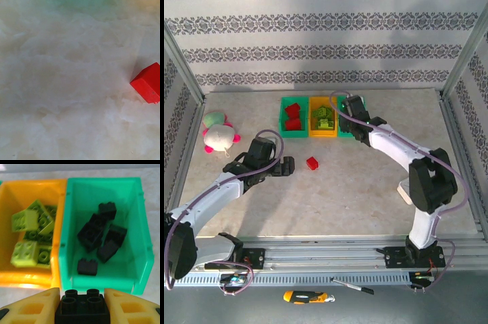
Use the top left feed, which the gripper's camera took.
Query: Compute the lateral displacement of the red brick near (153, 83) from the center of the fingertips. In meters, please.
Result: right: 0.089 m
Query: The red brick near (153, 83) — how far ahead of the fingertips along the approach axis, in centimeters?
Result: 11.6 cm
